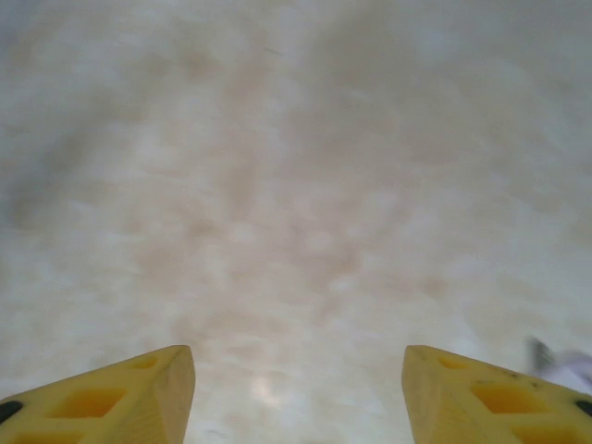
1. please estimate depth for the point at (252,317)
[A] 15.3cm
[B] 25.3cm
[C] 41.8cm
B
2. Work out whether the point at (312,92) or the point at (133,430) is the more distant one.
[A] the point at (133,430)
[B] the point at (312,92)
B
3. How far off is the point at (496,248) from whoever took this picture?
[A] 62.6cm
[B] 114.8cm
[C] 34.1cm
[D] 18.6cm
D
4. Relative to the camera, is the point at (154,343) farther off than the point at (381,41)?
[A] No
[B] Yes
B
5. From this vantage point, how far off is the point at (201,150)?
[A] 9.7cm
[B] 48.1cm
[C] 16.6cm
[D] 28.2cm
D
